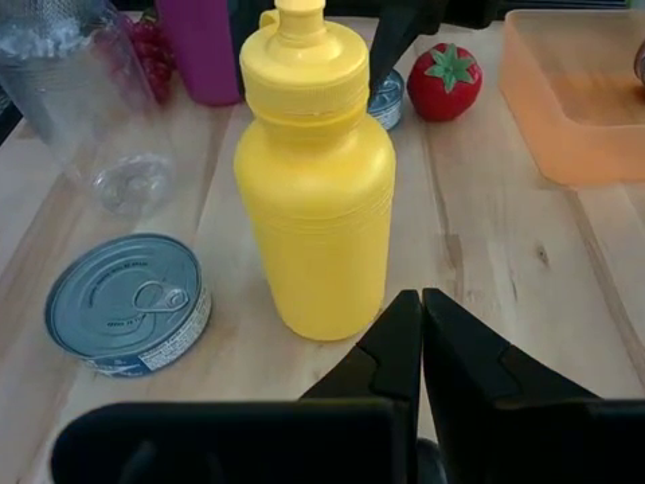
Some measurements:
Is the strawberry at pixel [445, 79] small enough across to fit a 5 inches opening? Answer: yes
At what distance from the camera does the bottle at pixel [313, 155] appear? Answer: 18 centimetres
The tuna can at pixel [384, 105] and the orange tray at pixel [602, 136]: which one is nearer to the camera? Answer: the orange tray
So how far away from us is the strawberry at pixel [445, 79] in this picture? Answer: 38 centimetres
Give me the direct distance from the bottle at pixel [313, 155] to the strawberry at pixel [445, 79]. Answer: 24 centimetres
